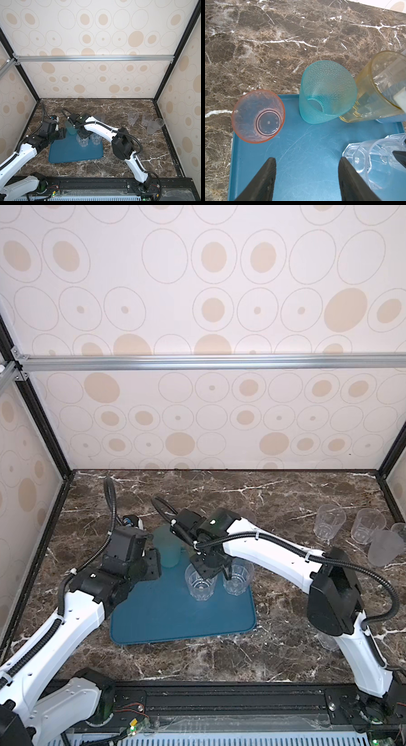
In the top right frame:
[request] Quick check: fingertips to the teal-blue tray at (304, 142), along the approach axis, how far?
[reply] 113 mm.
